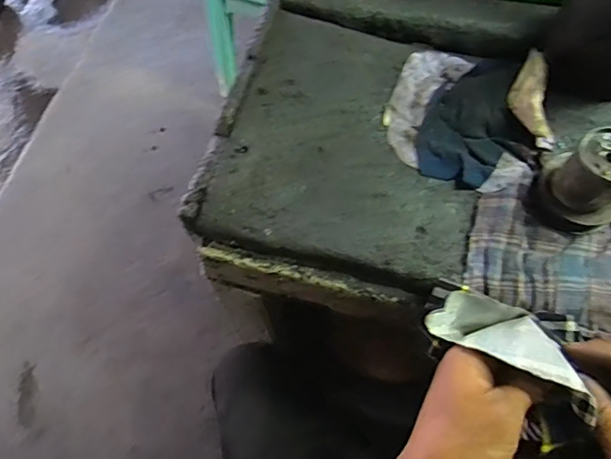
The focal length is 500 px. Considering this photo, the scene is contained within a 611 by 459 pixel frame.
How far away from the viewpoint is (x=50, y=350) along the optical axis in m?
1.295

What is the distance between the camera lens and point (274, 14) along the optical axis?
1.783 feet

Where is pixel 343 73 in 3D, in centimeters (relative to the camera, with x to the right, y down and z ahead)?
(4.1, -16.7, 53.3)

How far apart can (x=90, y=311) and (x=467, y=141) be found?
1.180 metres

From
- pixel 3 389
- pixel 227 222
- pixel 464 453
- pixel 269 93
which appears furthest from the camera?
pixel 3 389

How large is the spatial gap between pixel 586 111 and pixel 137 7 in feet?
5.844

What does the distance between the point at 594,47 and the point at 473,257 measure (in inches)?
9.31

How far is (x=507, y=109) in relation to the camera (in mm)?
483

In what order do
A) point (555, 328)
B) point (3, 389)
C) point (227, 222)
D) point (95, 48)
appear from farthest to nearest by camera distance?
point (95, 48), point (3, 389), point (227, 222), point (555, 328)

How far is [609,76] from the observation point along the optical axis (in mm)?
498

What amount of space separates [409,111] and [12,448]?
4.042 feet

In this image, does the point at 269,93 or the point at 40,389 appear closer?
the point at 269,93

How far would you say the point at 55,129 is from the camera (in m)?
1.480

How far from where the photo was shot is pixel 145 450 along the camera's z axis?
116.1cm

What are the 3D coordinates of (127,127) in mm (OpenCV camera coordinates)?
(-559, -319, 1556)

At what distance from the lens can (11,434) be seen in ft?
3.926

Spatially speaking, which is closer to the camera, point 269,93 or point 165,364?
point 269,93

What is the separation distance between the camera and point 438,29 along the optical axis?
1.844 ft

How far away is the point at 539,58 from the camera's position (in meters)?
0.466

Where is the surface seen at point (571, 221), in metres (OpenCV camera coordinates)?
(0.235, -0.007, 0.442)

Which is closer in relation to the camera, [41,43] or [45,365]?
[45,365]

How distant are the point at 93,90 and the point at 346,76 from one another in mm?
1326

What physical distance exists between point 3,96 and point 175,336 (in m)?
1.341
